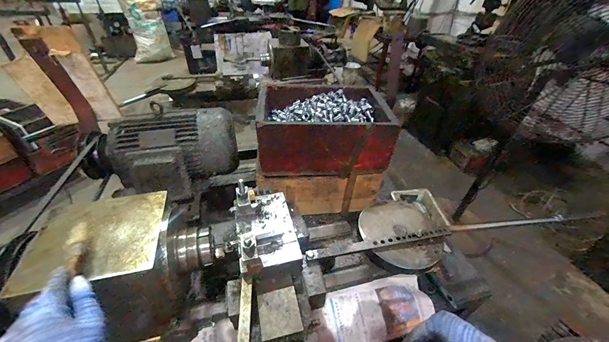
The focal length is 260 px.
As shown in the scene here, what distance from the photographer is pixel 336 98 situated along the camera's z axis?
2.565 ft

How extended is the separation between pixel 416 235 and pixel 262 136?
1.374 feet

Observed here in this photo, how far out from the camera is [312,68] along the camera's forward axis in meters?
1.378

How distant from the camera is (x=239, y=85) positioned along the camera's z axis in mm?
1186

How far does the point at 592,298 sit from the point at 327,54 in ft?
6.333

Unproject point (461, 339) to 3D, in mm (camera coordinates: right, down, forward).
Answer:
(203, 217, 338)

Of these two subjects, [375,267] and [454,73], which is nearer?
[375,267]

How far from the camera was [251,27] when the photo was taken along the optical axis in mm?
2560

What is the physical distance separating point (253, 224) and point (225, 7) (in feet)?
8.498

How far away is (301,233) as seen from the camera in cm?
59.5

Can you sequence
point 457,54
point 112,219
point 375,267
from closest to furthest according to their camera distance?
1. point 112,219
2. point 375,267
3. point 457,54

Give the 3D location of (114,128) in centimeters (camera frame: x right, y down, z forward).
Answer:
(-45.5, -10.3, 63.1)

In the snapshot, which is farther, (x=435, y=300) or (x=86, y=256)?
(x=435, y=300)

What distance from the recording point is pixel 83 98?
77.9 cm

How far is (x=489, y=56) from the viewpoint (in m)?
1.855

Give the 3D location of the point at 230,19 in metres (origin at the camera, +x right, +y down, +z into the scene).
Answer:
(-0.695, -1.417, 2.450)

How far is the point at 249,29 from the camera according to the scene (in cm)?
256.4

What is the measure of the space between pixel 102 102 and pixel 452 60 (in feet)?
8.301

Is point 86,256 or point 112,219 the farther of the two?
point 112,219

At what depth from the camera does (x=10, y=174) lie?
1524 millimetres

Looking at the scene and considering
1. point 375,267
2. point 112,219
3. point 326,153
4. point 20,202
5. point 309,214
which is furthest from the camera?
point 20,202

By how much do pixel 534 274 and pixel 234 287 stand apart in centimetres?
181.4

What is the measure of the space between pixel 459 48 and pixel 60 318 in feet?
8.605
